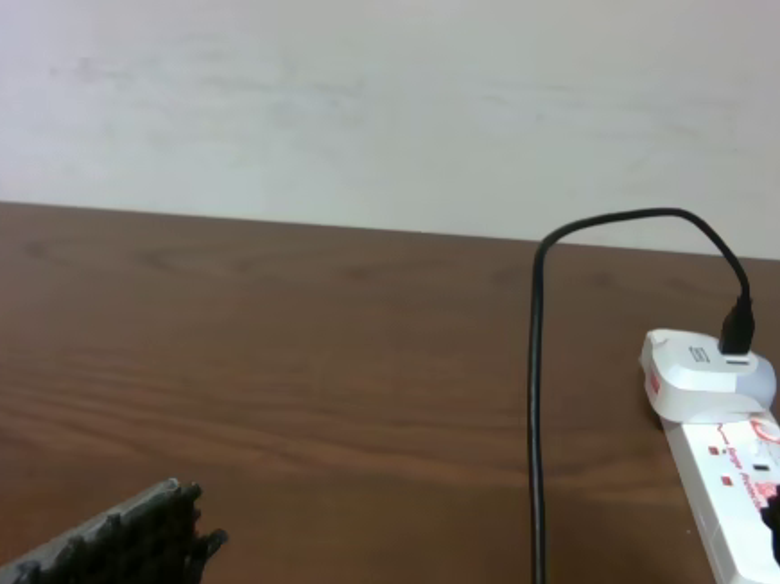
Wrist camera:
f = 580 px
how far is the white adapter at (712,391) in front of gripper along the direction its pointing
(in cm) -> About 21.3 cm, forward only.
Do I correct left or right to get aligned with the white adapter? -> My answer: right.
